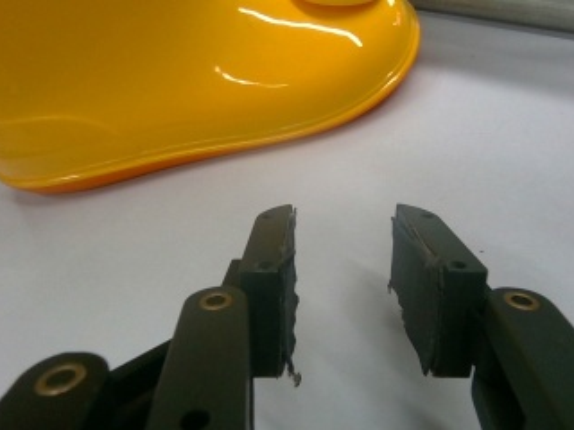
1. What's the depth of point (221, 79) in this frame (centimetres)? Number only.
17.6
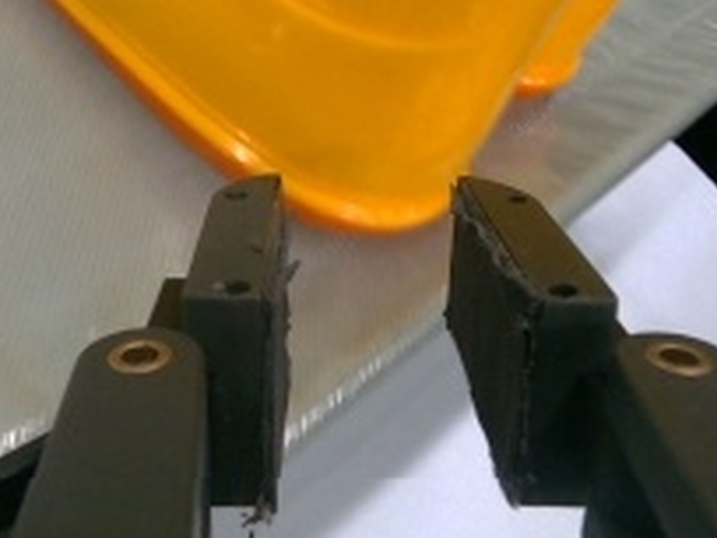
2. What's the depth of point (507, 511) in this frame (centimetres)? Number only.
36.6
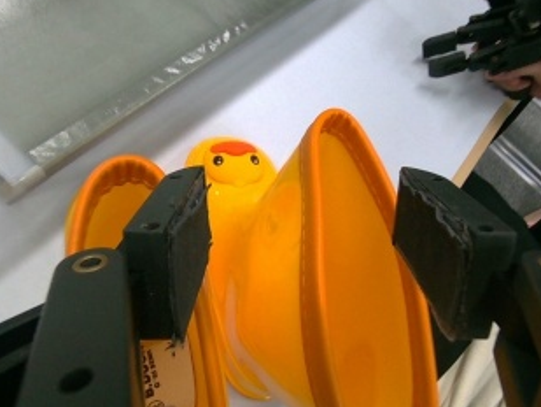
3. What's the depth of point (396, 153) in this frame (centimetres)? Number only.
41.3
